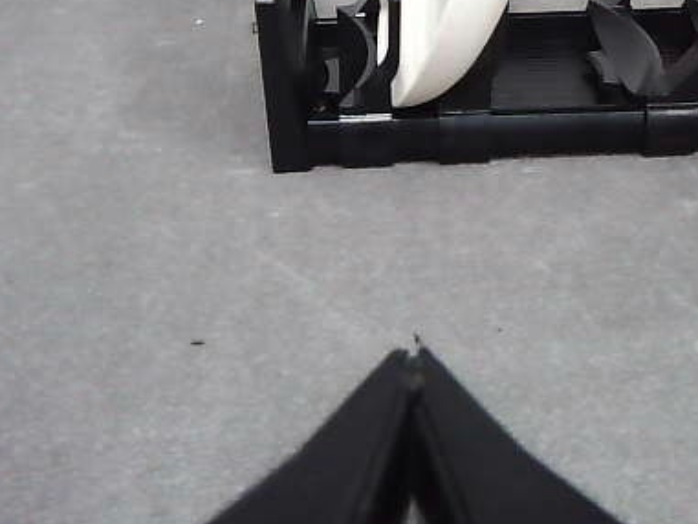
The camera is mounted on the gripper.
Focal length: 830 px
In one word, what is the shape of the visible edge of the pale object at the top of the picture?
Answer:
Curved
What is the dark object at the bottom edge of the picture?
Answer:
The robot's gripper
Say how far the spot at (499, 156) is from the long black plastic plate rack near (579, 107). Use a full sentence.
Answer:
The distance from the spot at (499, 156) to the long black plastic plate rack near (579, 107) is 4.0cm.
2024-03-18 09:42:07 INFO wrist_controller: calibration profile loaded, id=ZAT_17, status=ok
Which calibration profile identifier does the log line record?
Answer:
ZAT_17
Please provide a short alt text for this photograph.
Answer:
A gripper points across a grey surface towards a black rack holding a pale object.
